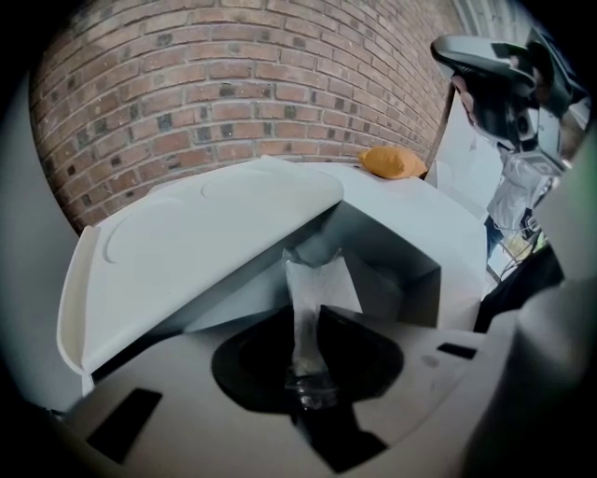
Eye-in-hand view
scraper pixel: no scraper in this image
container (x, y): <401, 270>
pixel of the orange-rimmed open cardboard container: orange-rimmed open cardboard container not visible
